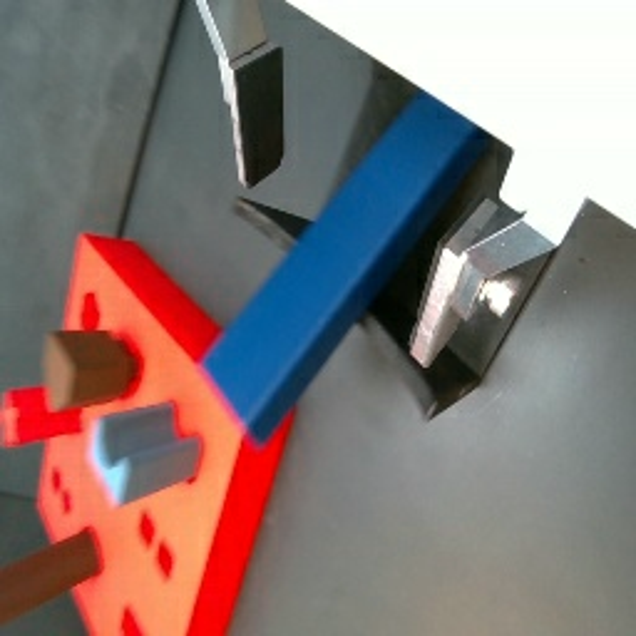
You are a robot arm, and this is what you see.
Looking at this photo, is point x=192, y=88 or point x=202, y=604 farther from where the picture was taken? point x=192, y=88
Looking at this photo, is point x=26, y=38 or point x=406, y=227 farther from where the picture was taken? point x=26, y=38
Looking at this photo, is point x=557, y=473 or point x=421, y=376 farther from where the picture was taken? point x=557, y=473
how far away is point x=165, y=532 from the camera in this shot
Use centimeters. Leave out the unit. 27
